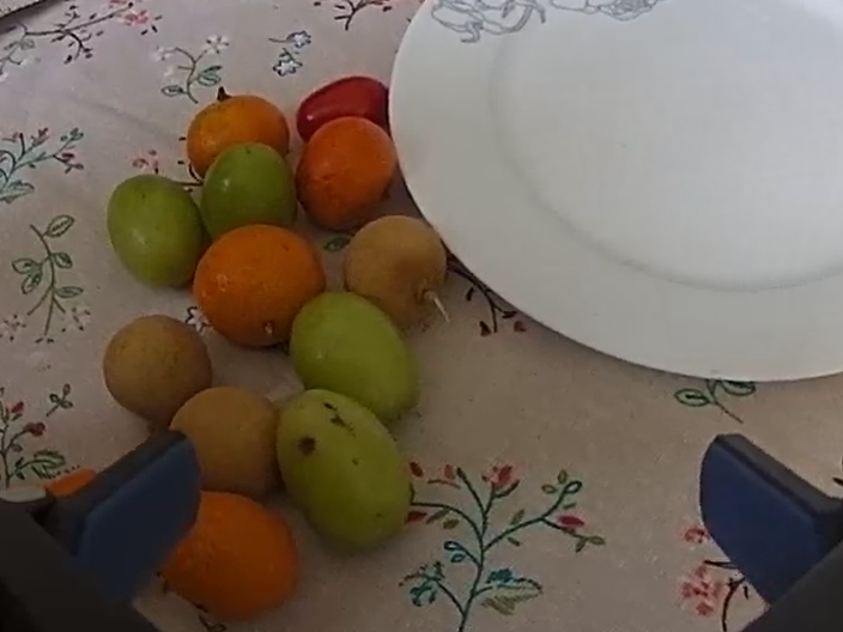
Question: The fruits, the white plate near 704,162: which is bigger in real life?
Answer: white plate

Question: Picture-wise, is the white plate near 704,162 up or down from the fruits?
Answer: up

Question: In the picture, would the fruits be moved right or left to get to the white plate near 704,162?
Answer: right

